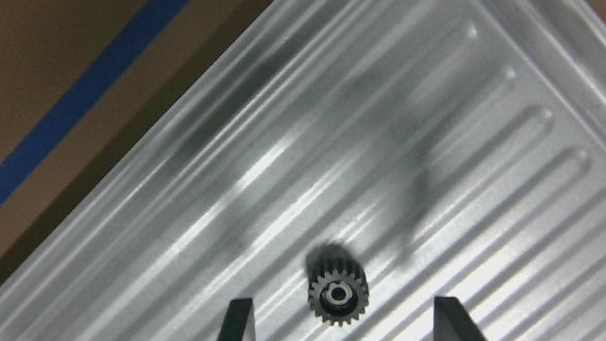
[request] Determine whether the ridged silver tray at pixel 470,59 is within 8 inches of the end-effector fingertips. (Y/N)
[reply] Y
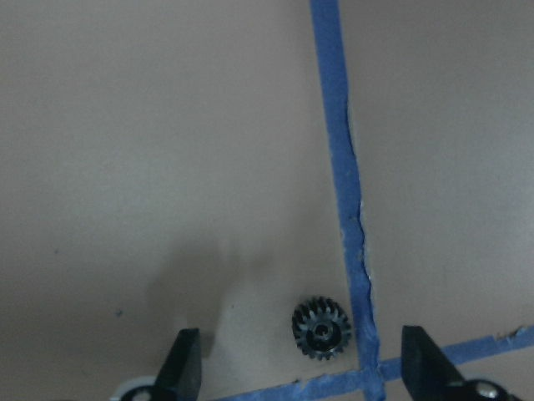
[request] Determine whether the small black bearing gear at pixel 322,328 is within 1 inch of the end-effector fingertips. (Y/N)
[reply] Y
